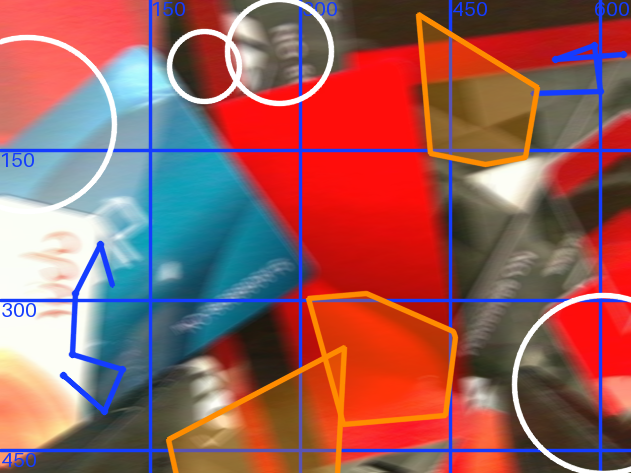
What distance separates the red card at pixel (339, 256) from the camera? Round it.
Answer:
3in
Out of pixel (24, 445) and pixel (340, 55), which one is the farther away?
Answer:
pixel (24, 445)
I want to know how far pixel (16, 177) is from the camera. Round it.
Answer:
3in
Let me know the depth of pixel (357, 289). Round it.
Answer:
4in
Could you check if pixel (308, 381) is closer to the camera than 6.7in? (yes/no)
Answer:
yes
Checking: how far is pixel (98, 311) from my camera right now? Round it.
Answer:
4in
